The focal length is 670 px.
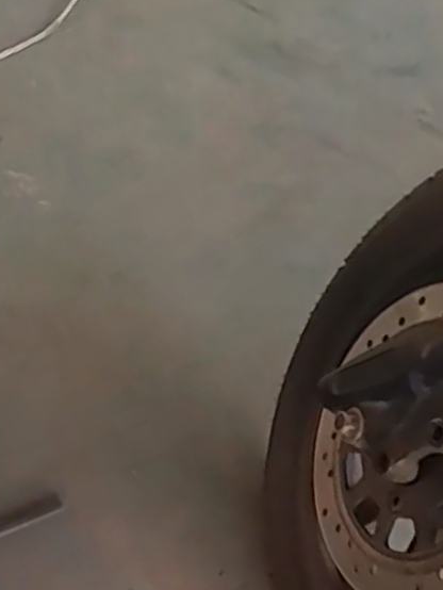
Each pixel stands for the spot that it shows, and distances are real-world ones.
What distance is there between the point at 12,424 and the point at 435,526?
0.405 m

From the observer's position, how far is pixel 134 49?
1299mm

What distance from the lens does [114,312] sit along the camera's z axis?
0.768 m

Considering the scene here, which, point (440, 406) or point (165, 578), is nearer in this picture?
point (440, 406)

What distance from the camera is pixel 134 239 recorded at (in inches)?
32.68

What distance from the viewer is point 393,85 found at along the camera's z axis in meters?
1.317

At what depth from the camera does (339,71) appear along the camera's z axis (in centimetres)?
132.2

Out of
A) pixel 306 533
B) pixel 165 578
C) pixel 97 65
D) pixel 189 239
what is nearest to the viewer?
pixel 306 533

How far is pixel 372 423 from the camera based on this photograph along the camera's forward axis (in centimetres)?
42.7

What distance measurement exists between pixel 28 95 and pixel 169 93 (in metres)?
0.292

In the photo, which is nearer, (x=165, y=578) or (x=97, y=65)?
(x=165, y=578)

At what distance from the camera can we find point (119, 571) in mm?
586

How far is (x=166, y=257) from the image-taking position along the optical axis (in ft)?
2.758

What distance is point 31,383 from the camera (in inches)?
26.26

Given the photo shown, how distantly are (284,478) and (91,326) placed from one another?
0.291 m

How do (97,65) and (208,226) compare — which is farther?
(97,65)

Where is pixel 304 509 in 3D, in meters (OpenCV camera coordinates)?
(0.063, 0.174, 0.538)

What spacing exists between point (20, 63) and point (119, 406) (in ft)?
2.390

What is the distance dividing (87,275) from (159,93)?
0.592 meters

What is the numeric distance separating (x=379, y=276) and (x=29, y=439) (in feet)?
1.183

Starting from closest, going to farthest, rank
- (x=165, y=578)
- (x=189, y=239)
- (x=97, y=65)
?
(x=165, y=578)
(x=189, y=239)
(x=97, y=65)

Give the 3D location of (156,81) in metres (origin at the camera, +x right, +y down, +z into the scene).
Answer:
(-0.132, -0.398, 1.285)

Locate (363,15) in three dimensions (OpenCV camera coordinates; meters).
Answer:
(0.268, -0.545, 1.418)
